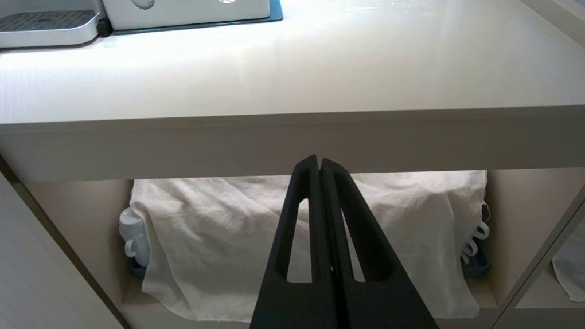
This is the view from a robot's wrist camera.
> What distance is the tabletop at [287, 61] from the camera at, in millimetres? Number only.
547
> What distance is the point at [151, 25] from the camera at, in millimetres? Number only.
659
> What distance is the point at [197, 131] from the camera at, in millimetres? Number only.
457
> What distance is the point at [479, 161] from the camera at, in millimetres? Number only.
492
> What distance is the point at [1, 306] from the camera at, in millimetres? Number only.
771
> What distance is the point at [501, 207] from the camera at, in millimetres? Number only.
755
